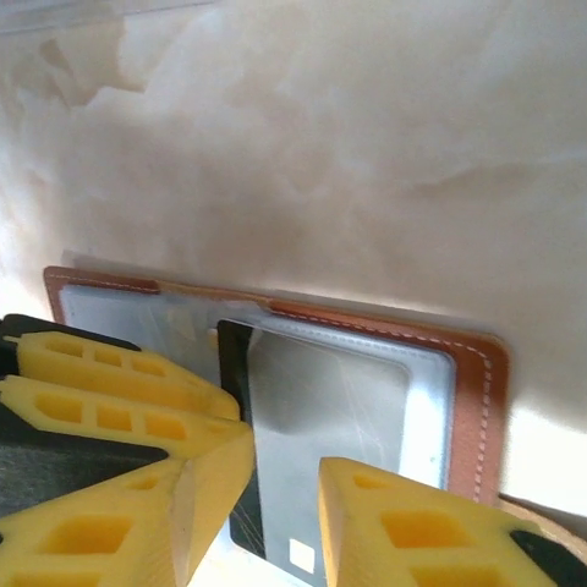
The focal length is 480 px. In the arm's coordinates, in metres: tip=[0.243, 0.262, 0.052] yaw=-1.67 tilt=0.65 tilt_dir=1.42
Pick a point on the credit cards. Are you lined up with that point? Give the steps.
Credit cards: at (334, 391)
Where the gripper would land if it went straight down: (339, 395)
Gap right in the picture ~ -0.002 m
Gap up in the picture ~ 0.001 m
Picture right, in the arm's axes = (cos(yaw), sin(yaw)) = (cos(-1.67), sin(-1.67)) = (-0.099, -0.995)
Picture up, in the arm's axes = (-sin(yaw), cos(yaw)) = (0.995, -0.099)
Move = gap right * picture right + gap up * picture up = -0.002 * (-0.099, -0.995) + 0.001 * (0.995, -0.099) = (0.001, 0.002) m
New position = tip + move = (0.243, 0.262) + (0.001, 0.002) = (0.244, 0.264) m
Length of the move = sqrt(0.001**2 + 0.002**2) = 0.002 m
Lined up (within 0.02 m)? 0.002 < 0.02, so yes
